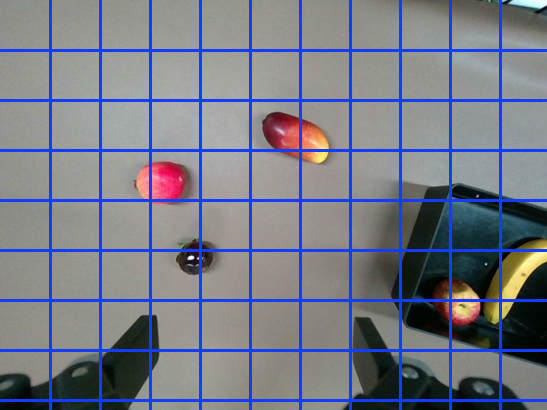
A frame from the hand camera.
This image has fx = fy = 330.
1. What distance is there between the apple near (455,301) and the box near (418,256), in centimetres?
10.3 cm.
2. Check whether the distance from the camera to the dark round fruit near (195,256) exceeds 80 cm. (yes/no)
No.
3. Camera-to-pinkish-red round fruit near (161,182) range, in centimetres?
54.5 cm.
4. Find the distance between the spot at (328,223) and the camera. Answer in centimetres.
61.2 cm.
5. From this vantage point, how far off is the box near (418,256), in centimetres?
54.5 cm.
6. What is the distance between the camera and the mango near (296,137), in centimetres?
54.0 cm.
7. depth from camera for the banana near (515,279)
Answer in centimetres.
56.4 cm.
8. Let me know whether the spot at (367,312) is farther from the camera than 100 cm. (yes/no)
No.
